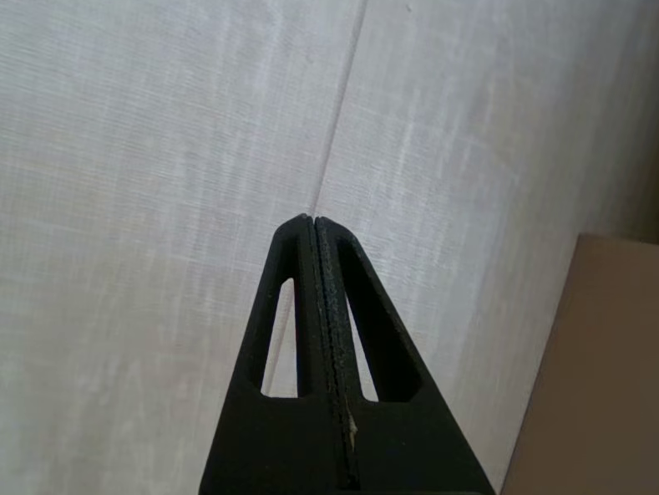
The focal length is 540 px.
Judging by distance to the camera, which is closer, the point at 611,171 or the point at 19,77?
the point at 19,77

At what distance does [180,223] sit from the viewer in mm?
251

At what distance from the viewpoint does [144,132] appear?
23.9 cm

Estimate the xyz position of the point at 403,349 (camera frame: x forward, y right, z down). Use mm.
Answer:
(95, 12, 17)

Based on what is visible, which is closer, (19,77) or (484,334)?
(19,77)

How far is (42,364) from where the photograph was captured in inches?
9.32

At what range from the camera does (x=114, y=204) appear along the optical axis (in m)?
0.24

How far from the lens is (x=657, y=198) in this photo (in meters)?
0.35

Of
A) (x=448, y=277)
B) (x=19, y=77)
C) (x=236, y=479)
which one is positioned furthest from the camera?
(x=448, y=277)

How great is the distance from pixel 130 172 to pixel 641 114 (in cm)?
28.5

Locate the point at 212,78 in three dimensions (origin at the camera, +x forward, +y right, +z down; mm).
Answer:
(247, -54, -78)

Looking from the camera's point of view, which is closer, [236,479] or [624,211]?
[236,479]

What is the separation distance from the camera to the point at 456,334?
12.26 inches

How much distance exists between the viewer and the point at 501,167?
30.6 cm

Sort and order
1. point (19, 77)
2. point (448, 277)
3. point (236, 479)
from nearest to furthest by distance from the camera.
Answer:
point (236, 479)
point (19, 77)
point (448, 277)

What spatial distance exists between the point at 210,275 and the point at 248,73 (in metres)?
0.10

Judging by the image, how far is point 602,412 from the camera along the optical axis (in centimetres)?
29.3

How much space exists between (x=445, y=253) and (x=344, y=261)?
0.644ft

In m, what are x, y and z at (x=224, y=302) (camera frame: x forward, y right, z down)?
(0.263, -0.052, 0.027)

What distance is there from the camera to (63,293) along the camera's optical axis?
9.29 inches

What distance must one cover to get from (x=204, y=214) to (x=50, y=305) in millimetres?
82

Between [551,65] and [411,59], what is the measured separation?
83mm

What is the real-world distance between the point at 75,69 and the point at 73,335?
11.9 centimetres
